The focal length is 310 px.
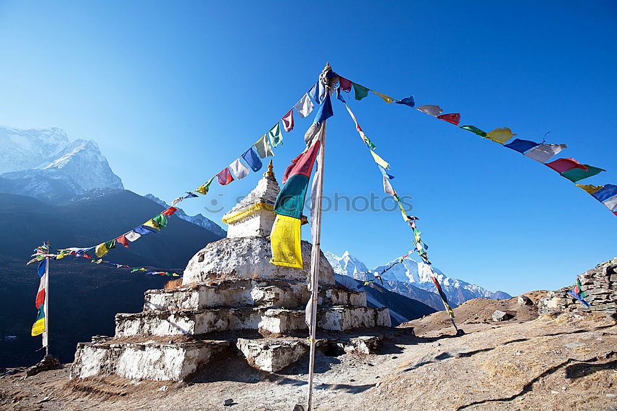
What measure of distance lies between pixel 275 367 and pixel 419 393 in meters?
3.17

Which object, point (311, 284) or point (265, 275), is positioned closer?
point (311, 284)

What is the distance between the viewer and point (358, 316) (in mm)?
9508

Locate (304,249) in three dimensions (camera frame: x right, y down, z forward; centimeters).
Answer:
(-15, 161, 1110)

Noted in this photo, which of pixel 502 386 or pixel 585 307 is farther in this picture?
pixel 585 307

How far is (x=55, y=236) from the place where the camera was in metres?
43.2

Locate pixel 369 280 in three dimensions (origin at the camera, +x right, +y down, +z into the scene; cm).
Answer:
(350, 434, 1759)

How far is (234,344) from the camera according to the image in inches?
296

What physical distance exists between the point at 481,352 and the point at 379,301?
46.5m

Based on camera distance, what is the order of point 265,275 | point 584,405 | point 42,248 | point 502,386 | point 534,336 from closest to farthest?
point 584,405, point 502,386, point 534,336, point 265,275, point 42,248

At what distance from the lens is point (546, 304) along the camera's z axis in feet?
32.4

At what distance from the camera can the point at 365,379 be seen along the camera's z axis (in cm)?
586

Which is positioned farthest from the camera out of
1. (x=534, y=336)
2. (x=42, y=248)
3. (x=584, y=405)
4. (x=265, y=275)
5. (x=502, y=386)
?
(x=42, y=248)

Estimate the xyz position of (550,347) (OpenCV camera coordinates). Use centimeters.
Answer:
(407, 239, 513)

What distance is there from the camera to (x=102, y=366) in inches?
319

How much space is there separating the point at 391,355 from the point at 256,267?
478cm

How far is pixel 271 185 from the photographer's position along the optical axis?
12148mm

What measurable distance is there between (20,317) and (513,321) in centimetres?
3492

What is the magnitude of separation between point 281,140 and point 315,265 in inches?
120

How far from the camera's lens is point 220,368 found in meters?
6.98

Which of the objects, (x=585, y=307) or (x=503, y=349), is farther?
(x=585, y=307)

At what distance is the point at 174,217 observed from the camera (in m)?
63.6

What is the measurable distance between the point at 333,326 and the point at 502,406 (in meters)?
5.49
